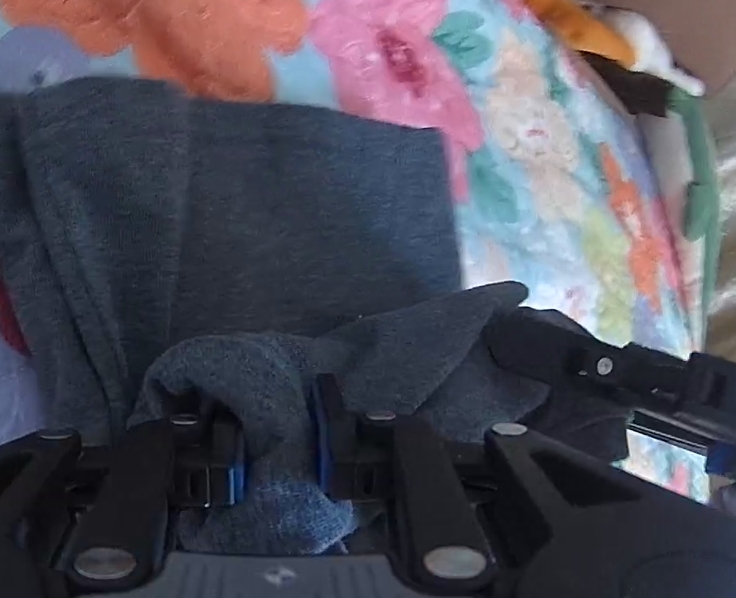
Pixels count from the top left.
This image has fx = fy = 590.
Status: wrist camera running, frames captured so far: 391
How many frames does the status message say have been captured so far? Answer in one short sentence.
The status message says 391 frames have been captured so far.
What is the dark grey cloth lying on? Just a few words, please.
A colourful bedspread-like fabric
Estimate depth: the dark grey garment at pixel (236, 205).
Roughly 19.7 centimeters.
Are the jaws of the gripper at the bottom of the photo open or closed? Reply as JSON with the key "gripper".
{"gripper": "open"}
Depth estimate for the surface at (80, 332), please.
14.2 centimeters, roughly.
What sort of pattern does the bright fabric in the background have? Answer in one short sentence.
It has a pattern of large, multicoloured flowers.
